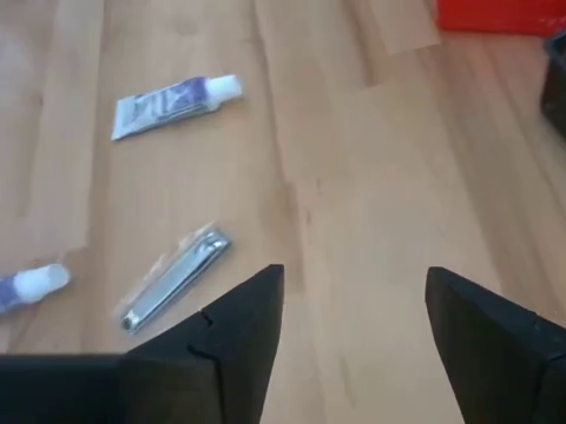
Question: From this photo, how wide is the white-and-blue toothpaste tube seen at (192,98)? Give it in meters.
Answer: 0.025 metres

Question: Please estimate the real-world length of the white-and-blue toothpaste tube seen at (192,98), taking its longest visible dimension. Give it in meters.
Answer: 0.098 metres

